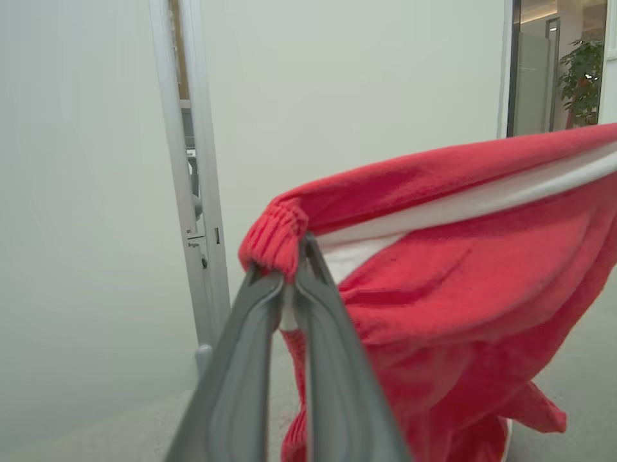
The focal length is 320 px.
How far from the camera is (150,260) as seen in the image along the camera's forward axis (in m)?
0.589

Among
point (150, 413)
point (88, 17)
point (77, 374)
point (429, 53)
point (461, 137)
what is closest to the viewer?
point (150, 413)

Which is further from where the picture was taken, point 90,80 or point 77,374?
point 77,374

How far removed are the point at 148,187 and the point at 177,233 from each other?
0.345 ft

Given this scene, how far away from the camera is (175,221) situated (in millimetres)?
598

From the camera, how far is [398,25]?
30.13 inches

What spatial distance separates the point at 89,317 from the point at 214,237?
27.8cm

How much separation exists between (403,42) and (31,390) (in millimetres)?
1101

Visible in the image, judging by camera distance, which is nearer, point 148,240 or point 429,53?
point 148,240

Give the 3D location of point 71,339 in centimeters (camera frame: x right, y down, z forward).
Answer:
(-44.2, 20.4, 54.5)

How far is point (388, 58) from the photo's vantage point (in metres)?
0.768

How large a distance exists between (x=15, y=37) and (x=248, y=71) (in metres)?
0.384

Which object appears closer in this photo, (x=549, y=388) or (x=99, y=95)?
(x=549, y=388)

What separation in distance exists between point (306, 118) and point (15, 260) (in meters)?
0.615

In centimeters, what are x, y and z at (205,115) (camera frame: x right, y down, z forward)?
(-19.8, -22.5, 58.3)

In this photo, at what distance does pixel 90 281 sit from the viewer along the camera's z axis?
0.544m

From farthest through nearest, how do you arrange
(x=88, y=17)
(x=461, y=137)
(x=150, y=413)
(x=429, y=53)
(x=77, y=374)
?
(x=461, y=137), (x=429, y=53), (x=77, y=374), (x=88, y=17), (x=150, y=413)

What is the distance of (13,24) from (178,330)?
60.7cm

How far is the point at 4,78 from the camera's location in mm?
424

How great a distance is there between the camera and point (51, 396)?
0.546 m

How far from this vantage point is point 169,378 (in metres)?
0.656

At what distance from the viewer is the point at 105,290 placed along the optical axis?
22.03 inches

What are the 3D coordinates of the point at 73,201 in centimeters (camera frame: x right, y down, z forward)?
(-40.9, -5.2, 50.6)
